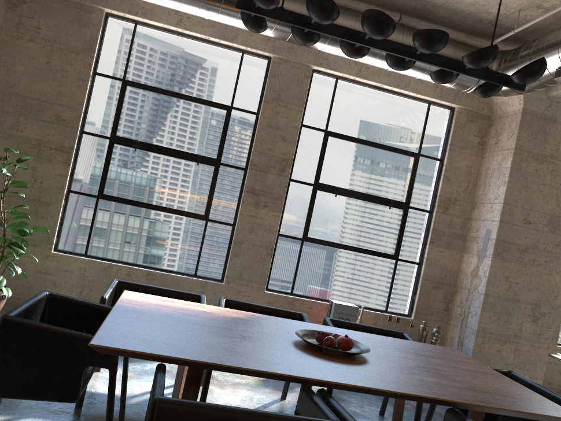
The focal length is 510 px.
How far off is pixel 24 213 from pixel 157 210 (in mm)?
1298

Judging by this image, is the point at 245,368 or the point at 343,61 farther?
the point at 343,61

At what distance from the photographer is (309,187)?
18.9 ft

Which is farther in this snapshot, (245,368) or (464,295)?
(464,295)

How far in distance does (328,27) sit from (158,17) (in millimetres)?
2999

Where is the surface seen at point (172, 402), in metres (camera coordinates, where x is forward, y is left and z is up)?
(1.73, 0.37, -0.65)

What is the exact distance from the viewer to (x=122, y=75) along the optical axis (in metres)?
5.38

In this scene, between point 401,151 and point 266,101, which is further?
point 401,151

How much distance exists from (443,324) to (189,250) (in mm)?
3084

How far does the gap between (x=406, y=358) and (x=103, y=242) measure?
11.5ft

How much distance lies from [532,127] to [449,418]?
13.6 ft

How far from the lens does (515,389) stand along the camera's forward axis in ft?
9.45

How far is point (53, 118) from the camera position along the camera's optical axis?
5.19 metres

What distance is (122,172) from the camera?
17.7 ft

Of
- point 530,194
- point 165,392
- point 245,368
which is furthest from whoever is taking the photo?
point 530,194

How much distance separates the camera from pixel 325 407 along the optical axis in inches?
79.4

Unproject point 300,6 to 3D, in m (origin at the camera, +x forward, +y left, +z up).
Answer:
(4.89, -0.19, 1.94)

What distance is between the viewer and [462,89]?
17.9 ft

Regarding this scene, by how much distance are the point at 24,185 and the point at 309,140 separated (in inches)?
115

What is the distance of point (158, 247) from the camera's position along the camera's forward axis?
547 cm

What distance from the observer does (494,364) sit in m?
5.52

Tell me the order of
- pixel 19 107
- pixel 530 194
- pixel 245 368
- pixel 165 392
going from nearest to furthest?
pixel 245 368 < pixel 165 392 < pixel 19 107 < pixel 530 194

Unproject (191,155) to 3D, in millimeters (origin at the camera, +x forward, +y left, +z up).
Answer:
(5512, 953, 587)
